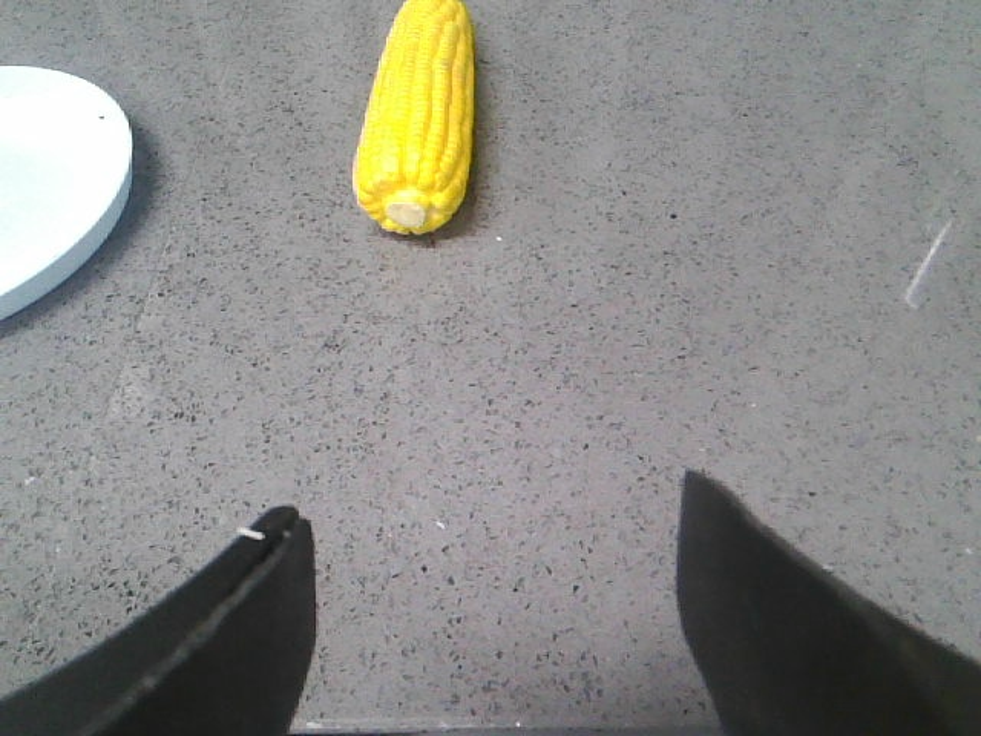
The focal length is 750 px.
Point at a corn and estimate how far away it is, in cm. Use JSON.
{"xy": [416, 112], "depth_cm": 33.6}
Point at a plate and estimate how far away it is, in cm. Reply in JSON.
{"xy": [46, 175], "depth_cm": 37.8}
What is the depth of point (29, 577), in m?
0.261
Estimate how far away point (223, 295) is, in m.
0.335
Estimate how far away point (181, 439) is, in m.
0.292
